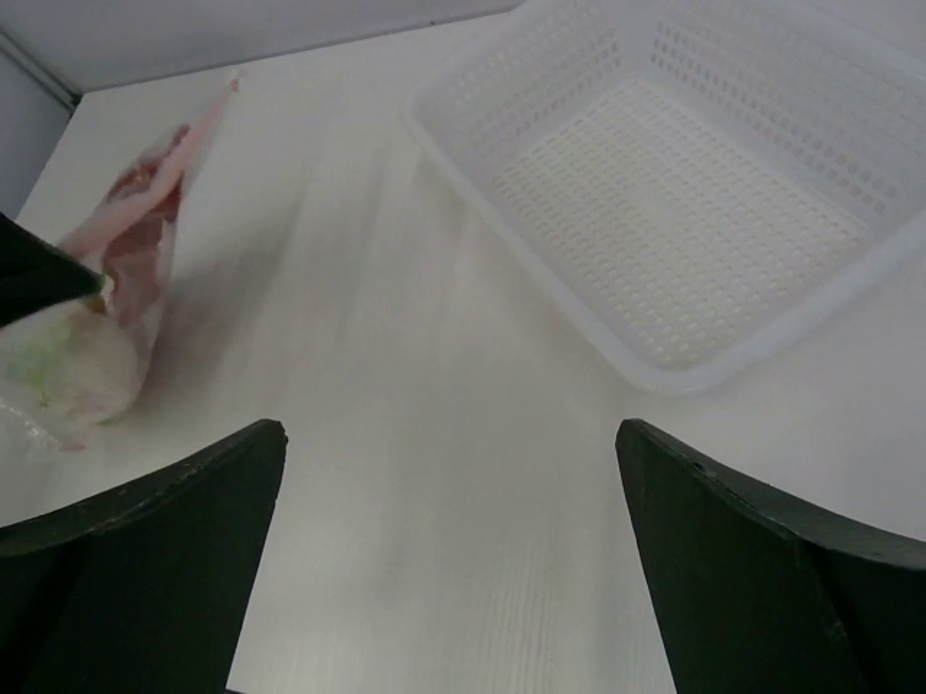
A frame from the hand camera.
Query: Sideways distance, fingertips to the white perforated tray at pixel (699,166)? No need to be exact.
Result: 20 centimetres right, more or less.
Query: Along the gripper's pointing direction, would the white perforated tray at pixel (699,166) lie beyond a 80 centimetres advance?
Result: No.
